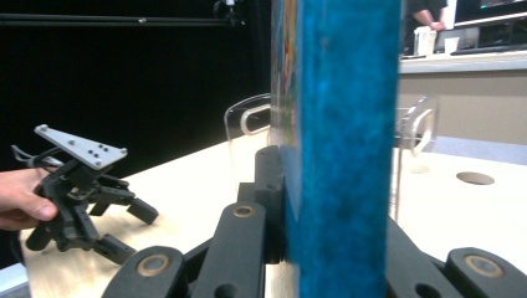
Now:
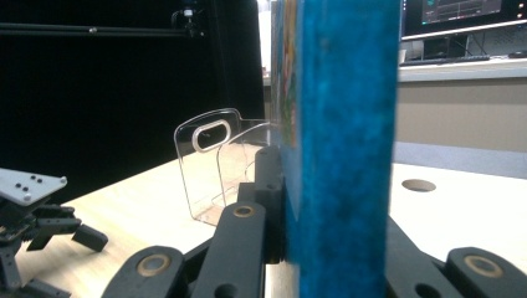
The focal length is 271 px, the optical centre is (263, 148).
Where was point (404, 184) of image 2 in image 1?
[459, 176]
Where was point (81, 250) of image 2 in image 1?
[134, 221]
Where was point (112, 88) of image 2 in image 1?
[157, 76]
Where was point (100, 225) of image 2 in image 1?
[155, 199]
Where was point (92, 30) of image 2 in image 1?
[142, 20]
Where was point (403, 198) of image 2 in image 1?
[456, 190]
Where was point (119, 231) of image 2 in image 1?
[170, 207]
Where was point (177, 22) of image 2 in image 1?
[219, 12]
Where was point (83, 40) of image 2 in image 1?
[133, 30]
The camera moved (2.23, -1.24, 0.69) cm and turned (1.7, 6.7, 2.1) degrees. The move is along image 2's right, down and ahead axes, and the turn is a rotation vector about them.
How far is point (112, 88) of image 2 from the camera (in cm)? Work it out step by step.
In image 1: (157, 76)
Lens distortion: small
With the camera's turn undone = (157, 76) rotated by (-1.7, -6.7, -2.1) degrees = (117, 86)
Parallax in x = 117 − 112 = 5 px, too small to triangulate
Depth by eye ≈ 118.5 cm
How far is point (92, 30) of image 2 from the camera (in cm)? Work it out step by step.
In image 1: (142, 20)
Lens distortion: small
With the camera's turn undone = (142, 20) rotated by (-1.7, -6.7, -2.1) degrees = (99, 27)
Parallax in x = 99 − 92 = 7 px, too small to triangulate
Depth by eye ≈ 110.3 cm
